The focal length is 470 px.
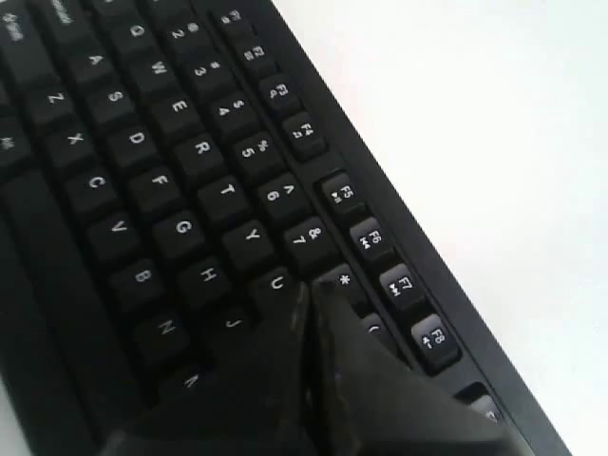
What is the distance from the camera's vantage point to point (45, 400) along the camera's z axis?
143 millimetres

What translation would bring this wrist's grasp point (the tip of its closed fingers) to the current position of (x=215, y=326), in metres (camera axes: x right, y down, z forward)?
(-0.030, 0.004, 0.029)

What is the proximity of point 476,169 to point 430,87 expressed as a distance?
43 mm

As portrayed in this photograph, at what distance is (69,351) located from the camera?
146 mm

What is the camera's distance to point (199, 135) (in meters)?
0.170

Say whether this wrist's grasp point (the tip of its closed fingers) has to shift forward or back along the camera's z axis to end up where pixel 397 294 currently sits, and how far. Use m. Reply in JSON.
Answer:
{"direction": "forward", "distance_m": 0.034}

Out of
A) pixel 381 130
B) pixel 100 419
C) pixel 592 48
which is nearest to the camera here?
pixel 100 419

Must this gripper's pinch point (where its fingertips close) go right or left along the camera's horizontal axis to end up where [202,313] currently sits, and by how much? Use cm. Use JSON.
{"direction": "left", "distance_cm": 3.4}

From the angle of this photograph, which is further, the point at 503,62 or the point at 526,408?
the point at 503,62

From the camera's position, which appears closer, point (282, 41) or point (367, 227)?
point (367, 227)

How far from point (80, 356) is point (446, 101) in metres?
0.176

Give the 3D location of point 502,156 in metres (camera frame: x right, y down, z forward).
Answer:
(0.087, -0.023, 0.207)

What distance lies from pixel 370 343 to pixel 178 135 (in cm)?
11.5

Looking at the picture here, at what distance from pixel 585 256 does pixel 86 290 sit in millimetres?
192

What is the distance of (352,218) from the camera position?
0.163 m

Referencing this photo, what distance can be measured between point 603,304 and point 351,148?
12.0cm

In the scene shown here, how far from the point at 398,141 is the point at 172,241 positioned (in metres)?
0.105

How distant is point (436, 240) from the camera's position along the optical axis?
19.0 centimetres

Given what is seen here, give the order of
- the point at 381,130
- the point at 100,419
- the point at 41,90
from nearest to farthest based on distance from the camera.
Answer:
1. the point at 100,419
2. the point at 41,90
3. the point at 381,130

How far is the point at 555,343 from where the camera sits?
184 millimetres

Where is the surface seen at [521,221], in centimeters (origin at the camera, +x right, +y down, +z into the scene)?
(9.2, 0.6, 19.8)

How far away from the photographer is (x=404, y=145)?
203mm

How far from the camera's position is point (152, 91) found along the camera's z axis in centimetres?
17.4

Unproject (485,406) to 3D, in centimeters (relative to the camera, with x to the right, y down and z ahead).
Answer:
(5.8, 6.2, 14.9)

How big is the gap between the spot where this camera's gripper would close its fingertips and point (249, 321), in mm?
36

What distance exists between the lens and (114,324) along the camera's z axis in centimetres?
14.9

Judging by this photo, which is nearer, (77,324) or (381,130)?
(77,324)
